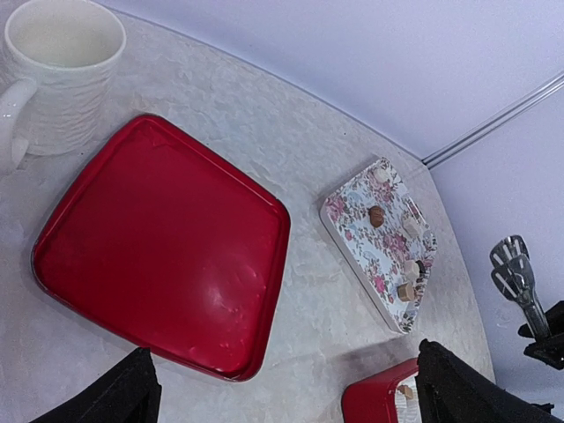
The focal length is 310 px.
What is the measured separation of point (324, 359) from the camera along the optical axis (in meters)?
0.281

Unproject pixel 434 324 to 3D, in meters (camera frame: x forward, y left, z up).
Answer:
(0.471, -0.263, -0.194)

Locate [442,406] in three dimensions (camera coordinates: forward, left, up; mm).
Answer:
(76, -51, -61)

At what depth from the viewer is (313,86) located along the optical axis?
551 millimetres

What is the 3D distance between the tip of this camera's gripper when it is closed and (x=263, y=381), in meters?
0.162

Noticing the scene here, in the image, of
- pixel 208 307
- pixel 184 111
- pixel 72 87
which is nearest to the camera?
pixel 72 87

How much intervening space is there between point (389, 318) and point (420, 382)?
1.003ft

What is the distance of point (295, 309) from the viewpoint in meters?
0.287

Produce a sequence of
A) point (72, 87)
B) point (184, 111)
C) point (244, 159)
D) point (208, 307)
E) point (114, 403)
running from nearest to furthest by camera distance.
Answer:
1. point (114, 403)
2. point (72, 87)
3. point (208, 307)
4. point (184, 111)
5. point (244, 159)

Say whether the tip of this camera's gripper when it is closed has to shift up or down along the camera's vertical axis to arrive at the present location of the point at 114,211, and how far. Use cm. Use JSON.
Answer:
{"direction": "up", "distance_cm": 5.2}

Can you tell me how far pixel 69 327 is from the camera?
0.155 meters

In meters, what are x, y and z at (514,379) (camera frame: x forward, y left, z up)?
(0.595, -0.630, -0.455)

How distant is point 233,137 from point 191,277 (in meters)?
0.171

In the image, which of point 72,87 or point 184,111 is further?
point 184,111

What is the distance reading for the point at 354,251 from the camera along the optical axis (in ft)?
1.283

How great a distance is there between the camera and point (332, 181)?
17.20 inches

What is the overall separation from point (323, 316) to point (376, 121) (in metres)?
0.526

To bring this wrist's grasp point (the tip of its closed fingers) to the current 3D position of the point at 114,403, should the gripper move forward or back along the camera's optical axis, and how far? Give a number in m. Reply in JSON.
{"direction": "back", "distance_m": 0.030}

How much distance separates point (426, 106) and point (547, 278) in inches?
21.87

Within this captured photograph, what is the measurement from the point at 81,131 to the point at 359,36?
1.493ft

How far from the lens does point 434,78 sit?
1.903 ft

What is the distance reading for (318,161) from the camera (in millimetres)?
437

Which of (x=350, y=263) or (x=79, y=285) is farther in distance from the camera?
(x=350, y=263)

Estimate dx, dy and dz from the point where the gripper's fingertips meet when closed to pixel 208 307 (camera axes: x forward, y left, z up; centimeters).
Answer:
(13.5, 5.9, -2.3)

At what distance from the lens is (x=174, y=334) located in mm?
202

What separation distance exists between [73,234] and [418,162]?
2.690 ft

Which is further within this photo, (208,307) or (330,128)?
(330,128)
